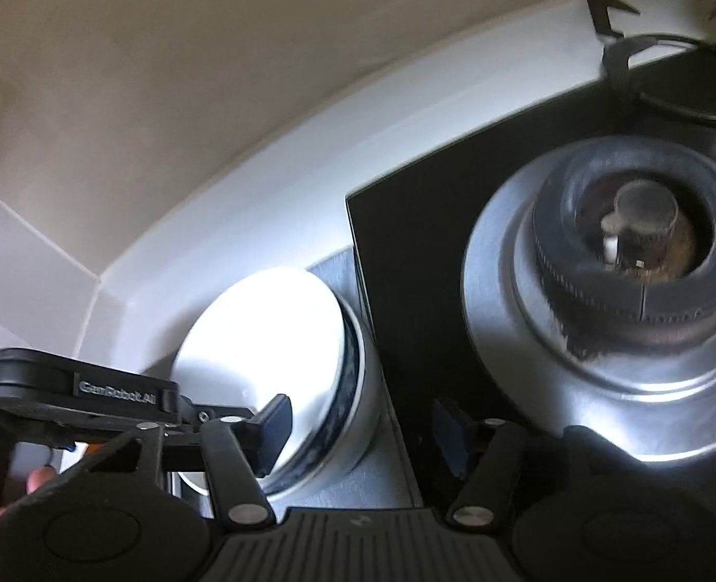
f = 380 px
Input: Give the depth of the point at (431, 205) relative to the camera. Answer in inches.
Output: 10.2 inches or so.
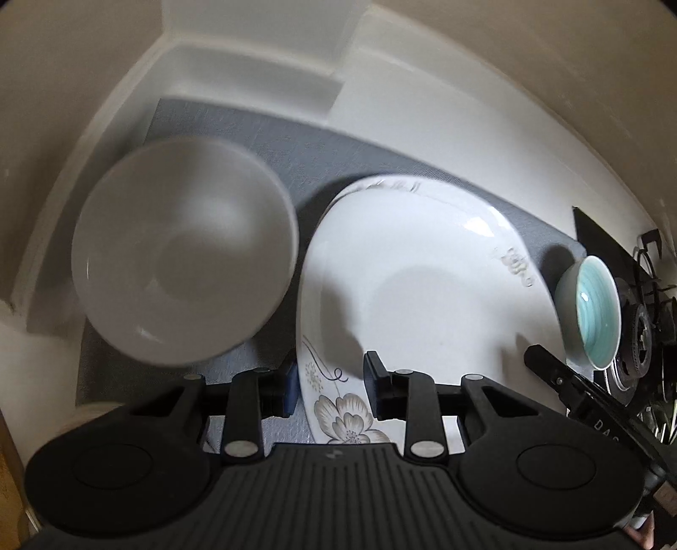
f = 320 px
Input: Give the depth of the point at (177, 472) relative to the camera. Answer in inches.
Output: 1.9 inches or so.
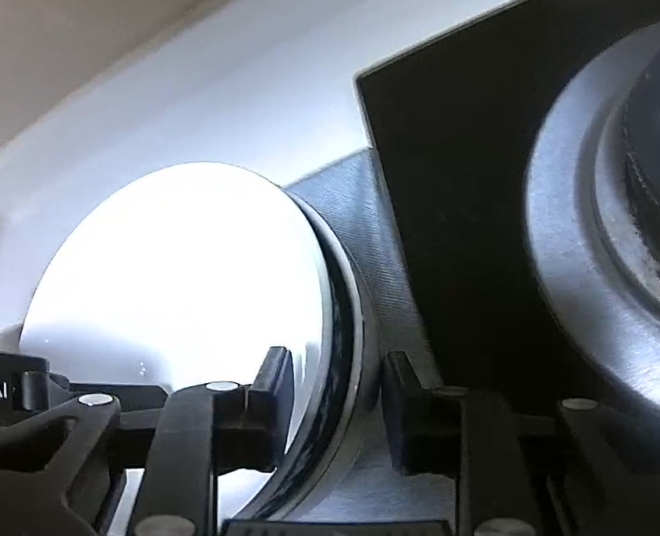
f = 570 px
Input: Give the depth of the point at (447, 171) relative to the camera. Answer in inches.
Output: 10.3 inches or so.
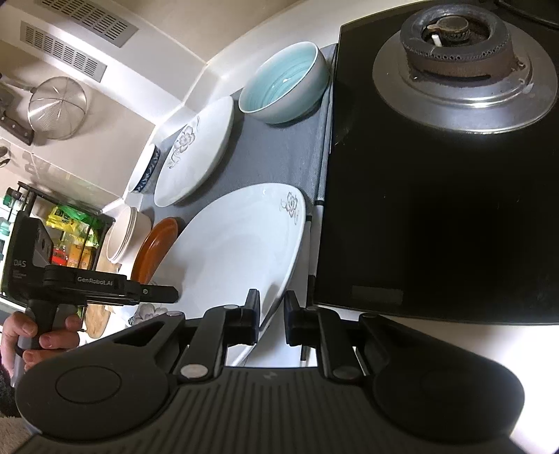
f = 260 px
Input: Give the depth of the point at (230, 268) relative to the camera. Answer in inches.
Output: 8.6 inches or so.
